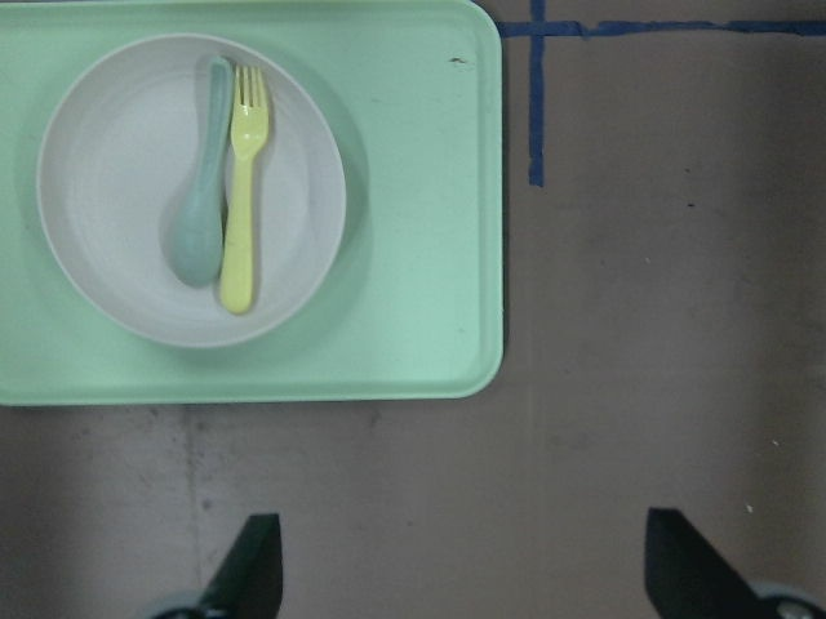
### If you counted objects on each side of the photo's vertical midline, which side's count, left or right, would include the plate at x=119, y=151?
left

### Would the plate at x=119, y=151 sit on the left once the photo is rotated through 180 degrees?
no

